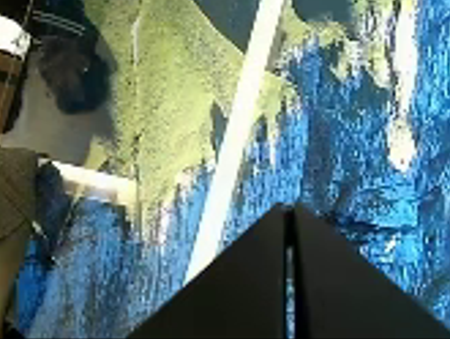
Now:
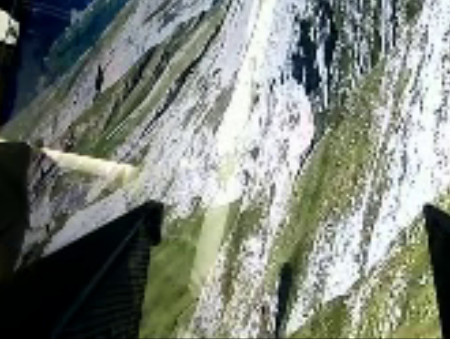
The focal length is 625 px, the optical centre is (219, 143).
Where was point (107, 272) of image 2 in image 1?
on the gripper
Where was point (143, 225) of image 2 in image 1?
on the gripper
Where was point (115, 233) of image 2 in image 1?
on the gripper
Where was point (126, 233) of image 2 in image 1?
on the gripper
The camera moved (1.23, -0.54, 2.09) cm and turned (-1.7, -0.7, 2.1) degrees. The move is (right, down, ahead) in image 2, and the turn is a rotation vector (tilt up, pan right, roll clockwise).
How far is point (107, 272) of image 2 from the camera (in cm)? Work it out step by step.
Match in image 1: it moves with the camera, so can't triangulate
Depth by eye ≈ 13.0 cm
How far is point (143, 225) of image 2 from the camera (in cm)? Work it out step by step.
Match in image 1: it moves with the camera, so can't triangulate
Depth by eye ≈ 15.2 cm
